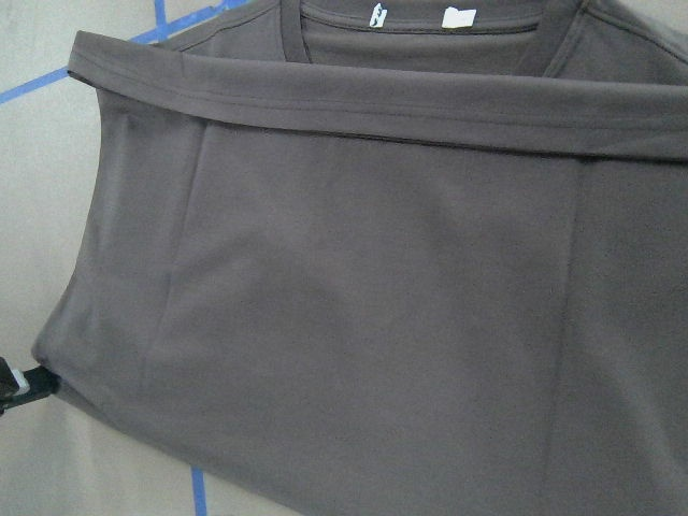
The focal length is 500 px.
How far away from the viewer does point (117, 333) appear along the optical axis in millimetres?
383

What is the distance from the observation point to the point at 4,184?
0.446 metres

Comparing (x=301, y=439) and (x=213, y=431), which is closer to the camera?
(x=301, y=439)

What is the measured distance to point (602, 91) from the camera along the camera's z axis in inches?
10.93

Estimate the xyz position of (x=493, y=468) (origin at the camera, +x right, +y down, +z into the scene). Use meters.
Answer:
(0.085, 0.121, 0.283)

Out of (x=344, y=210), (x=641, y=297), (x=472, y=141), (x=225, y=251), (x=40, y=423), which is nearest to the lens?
(x=641, y=297)

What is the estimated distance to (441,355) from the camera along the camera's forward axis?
298 millimetres

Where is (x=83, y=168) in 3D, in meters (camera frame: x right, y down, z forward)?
(-0.218, -0.073, 0.414)

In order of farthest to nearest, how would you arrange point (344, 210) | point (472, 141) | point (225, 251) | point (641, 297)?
point (225, 251) → point (344, 210) → point (472, 141) → point (641, 297)

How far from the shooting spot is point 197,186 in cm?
36.9

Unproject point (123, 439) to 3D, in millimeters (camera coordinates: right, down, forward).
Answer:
(-168, 139, 376)

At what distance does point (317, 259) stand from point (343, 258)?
0.018m

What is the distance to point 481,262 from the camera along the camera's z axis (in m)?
0.295

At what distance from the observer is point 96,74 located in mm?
415

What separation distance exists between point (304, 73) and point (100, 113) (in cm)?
18.8

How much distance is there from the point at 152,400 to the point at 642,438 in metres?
0.316

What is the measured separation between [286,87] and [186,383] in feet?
0.727

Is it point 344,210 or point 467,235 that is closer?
point 467,235

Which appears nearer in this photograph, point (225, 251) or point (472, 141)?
point (472, 141)

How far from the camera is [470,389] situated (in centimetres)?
29.1

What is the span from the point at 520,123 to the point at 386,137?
3.21 inches

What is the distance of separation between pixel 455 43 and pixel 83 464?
411 millimetres

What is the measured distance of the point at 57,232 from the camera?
41.8 centimetres
